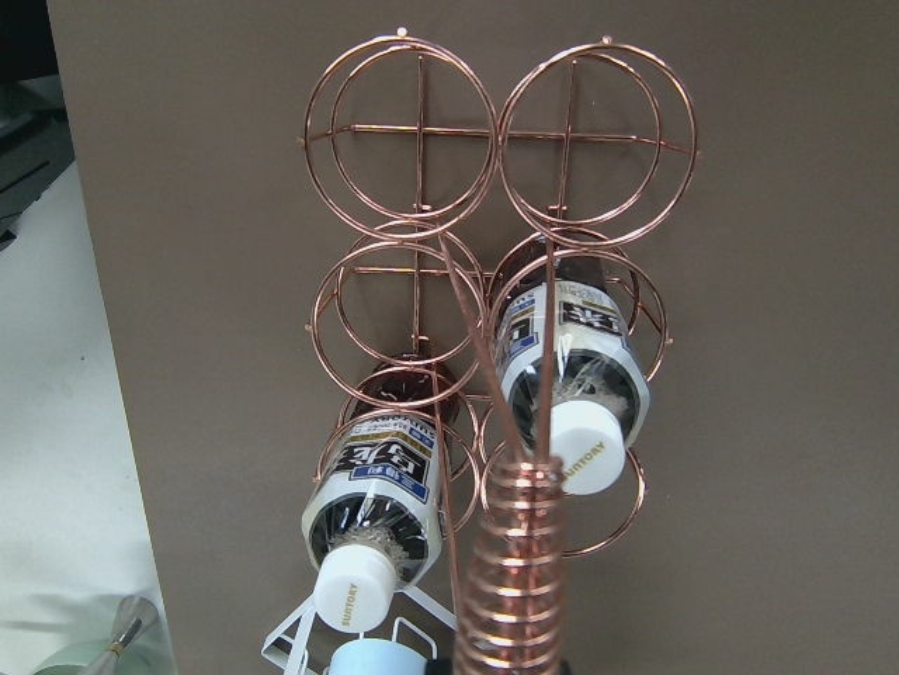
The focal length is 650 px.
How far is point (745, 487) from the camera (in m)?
0.486
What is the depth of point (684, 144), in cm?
40.0
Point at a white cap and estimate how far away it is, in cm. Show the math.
Pixel: (357, 580)
Edges: (340, 631), (368, 545)
Apparent size = √((368 - 340)² + (631 - 545)²) = 90 px
Actual size ≈ 3.9 cm
Depth = focal length · actual size / apparent size = 650 · 3.9 / 90 = 28.2 cm
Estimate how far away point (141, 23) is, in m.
0.382
